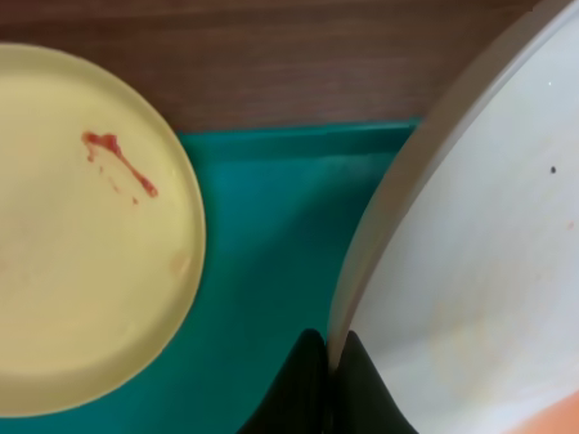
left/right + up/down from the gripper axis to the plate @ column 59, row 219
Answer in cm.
14.9 cm to the left and 3.7 cm down
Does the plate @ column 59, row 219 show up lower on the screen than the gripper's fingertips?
no
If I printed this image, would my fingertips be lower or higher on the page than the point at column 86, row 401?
higher
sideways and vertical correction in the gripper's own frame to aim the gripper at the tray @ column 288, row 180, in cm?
2.4 cm to the left and 2.6 cm down
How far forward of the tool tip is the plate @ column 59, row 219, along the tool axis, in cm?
13.1 cm
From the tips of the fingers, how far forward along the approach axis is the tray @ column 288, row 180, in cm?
16.1 cm
